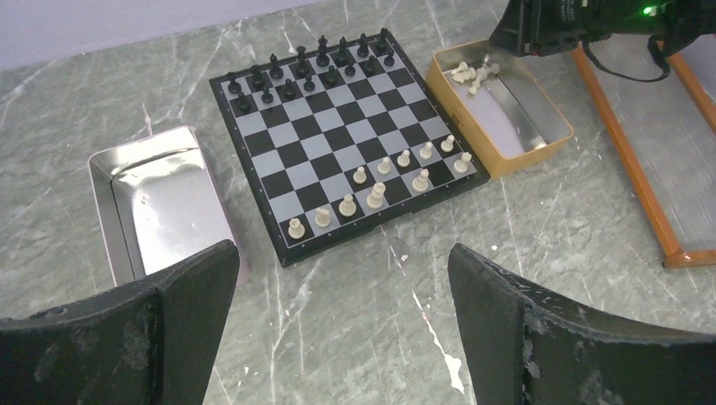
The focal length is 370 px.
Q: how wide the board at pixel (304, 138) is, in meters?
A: 0.278m.
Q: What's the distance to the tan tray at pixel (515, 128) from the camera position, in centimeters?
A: 52.0cm.
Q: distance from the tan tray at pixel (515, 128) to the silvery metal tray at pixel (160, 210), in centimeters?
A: 48.2cm.
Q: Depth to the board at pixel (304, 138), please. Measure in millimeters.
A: 466mm.
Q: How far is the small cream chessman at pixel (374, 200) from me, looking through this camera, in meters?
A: 0.429m.
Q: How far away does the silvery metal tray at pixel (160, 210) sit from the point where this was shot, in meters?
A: 0.427m.
